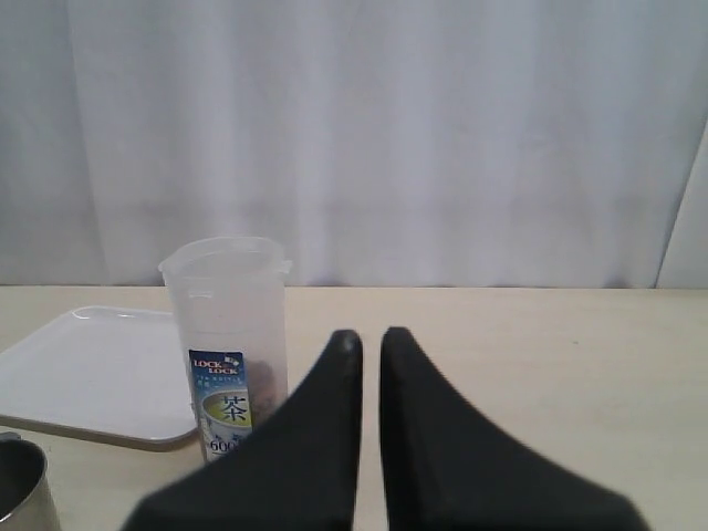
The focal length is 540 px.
Question: Which one's nearer, pixel [153, 235] or pixel [664, 425]?
Answer: pixel [664, 425]

Question: What's the camera's distance to pixel [60, 174] (millimetres)?
Answer: 703

Question: Depth ordering question: pixel [163, 356] in front of pixel [95, 127] relative to the camera?
Answer: Yes

